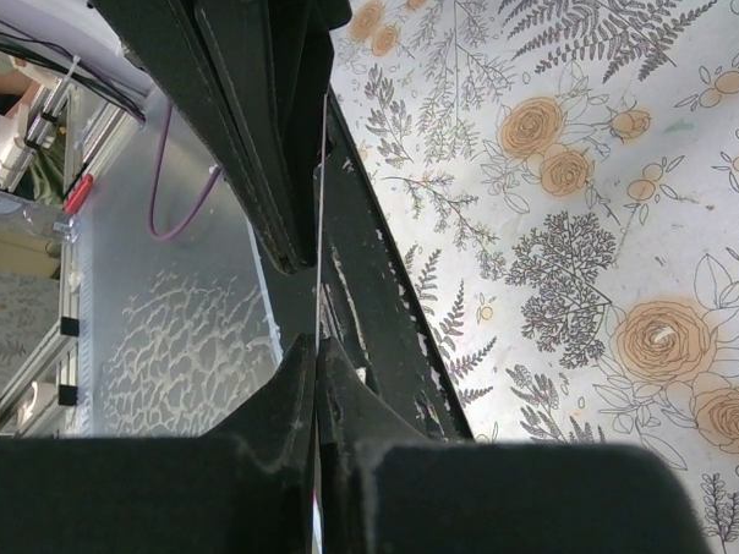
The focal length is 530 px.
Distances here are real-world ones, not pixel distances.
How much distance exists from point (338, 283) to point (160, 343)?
26.2cm

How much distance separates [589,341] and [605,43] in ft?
0.564

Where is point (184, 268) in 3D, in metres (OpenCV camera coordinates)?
(-0.203, -0.009, 0.563)

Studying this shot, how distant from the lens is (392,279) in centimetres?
37.1

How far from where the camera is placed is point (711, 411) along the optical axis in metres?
0.237

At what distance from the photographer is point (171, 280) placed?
575 millimetres

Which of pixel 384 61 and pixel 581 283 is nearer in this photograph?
pixel 581 283

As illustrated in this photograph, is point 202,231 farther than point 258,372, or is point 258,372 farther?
point 202,231

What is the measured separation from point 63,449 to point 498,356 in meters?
0.291

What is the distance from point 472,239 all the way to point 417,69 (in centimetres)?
15.5

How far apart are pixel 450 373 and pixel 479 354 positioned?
0.070ft

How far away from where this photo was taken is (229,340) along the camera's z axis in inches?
18.68

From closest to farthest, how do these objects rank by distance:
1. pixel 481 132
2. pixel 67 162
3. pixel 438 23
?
pixel 481 132 < pixel 438 23 < pixel 67 162

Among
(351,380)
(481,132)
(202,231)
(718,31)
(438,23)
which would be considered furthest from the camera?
(202,231)

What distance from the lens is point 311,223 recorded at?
0.501 feet

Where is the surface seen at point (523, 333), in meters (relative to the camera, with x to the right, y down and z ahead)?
(0.084, 0.031, 0.301)

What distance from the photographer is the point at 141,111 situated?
768 millimetres

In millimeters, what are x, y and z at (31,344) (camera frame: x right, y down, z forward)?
(-1374, 274, 2023)

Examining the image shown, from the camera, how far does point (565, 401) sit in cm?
27.7

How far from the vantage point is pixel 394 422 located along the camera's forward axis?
8.6cm

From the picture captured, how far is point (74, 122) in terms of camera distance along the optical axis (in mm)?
1034

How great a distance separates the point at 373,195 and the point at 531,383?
184mm

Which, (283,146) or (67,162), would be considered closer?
(283,146)
